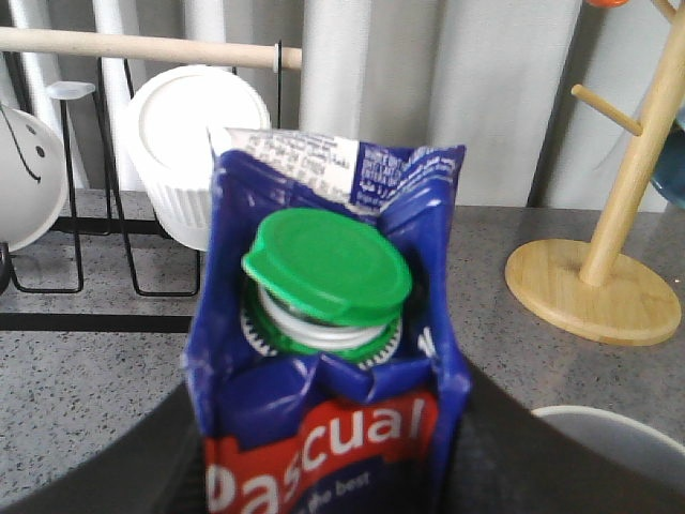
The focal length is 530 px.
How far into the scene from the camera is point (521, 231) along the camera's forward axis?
1.674ft

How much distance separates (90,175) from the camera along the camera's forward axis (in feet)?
1.72

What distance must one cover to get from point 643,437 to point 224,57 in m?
0.29

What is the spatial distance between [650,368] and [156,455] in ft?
1.23

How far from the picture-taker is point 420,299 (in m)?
0.10

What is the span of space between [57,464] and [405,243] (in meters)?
0.25

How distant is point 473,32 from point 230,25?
21.4cm

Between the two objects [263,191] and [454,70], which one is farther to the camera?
[454,70]

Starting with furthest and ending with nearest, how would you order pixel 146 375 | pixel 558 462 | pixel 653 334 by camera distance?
pixel 653 334, pixel 146 375, pixel 558 462

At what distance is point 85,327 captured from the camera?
352 mm

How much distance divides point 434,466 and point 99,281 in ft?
1.18

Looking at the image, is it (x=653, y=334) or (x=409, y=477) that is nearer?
(x=409, y=477)

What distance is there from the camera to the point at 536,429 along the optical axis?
74 millimetres

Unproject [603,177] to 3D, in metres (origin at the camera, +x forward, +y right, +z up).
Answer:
(0.542, 0.266, 0.059)

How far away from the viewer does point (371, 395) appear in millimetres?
92

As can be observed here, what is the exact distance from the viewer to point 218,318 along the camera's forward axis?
3.71 inches

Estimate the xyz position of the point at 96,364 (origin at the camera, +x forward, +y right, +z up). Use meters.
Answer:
(0.327, -0.151, -0.079)

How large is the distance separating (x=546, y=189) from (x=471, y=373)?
20.17 inches

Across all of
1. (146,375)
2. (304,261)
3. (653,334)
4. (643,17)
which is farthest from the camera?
(643,17)

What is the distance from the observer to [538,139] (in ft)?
1.68

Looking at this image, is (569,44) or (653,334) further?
(569,44)

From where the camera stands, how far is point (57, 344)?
0.34 meters

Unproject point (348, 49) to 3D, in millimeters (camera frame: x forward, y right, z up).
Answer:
(456, 5, 160)
